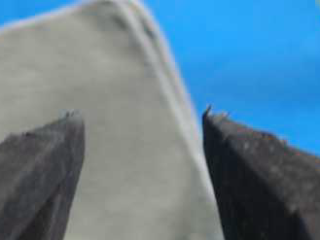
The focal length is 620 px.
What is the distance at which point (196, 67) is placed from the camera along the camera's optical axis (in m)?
0.45

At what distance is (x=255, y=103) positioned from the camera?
1.428 ft

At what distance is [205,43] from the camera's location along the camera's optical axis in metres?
0.47

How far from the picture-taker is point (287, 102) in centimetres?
43.6

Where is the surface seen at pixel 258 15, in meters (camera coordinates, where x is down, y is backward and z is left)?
(-0.081, -0.486, -0.078)

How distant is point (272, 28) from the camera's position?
47.8 centimetres

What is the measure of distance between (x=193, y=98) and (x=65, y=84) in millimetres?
91

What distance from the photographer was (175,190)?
39.3cm

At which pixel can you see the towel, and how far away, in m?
[110,157], 0.404 m

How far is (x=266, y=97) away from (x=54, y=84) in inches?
5.92

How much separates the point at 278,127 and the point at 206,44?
0.291ft

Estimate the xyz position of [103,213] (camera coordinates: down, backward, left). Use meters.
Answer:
(0.058, -0.383, 0.035)

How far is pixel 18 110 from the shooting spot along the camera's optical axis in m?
0.42

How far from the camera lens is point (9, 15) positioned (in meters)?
0.48

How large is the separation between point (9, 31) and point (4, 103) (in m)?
0.07
